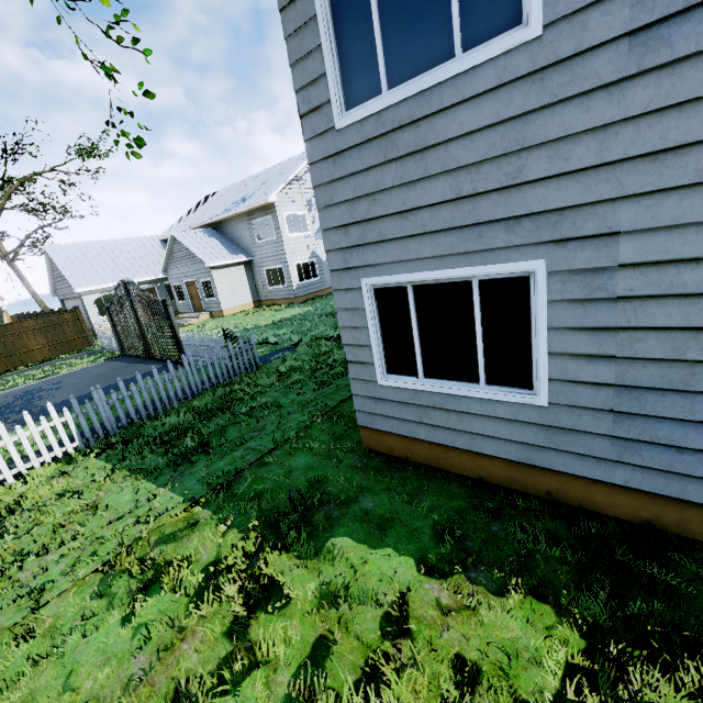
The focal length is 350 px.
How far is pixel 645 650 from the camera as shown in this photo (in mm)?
2402

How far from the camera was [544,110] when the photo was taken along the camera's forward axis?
2.69 m

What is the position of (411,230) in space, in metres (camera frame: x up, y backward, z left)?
(1.27, -3.66, -0.62)

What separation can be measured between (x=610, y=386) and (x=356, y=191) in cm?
314

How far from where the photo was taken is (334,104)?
373 cm

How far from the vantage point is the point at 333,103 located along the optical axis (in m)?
3.73

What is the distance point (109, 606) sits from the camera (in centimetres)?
348

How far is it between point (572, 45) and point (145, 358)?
685 inches

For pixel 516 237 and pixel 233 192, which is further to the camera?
pixel 233 192

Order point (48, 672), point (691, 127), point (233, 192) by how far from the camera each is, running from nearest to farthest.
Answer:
point (691, 127), point (48, 672), point (233, 192)

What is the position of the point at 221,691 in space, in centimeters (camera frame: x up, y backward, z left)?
(-253, -262, 97)

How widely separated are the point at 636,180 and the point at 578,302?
3.07ft

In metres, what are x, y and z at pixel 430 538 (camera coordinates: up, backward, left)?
(-1.91, -3.59, -0.80)

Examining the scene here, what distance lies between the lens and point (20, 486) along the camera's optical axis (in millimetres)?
6141

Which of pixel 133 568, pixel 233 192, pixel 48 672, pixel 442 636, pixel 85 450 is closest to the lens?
pixel 442 636

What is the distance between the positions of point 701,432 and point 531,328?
1456 millimetres

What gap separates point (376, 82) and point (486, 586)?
15.6ft

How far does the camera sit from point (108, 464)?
21.2 ft

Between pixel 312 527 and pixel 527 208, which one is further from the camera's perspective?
pixel 312 527

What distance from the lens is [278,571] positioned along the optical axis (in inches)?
139

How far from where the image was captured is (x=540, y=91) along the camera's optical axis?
266cm

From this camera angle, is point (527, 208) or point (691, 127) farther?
point (527, 208)

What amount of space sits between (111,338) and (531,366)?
793 inches
